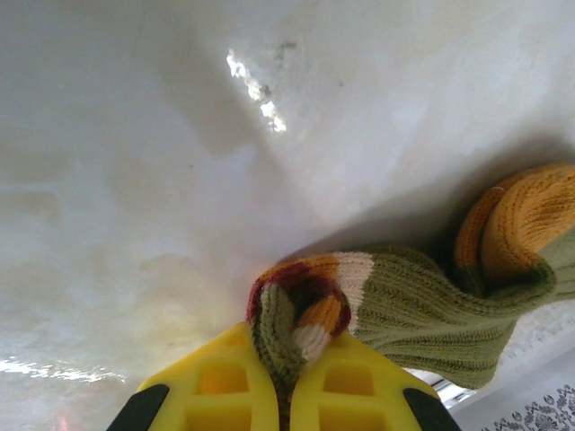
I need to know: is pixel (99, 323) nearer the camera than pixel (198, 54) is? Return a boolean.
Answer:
False
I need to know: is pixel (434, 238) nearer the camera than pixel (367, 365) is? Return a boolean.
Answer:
False
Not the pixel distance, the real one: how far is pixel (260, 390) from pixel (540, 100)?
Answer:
Approximately 8.6 cm
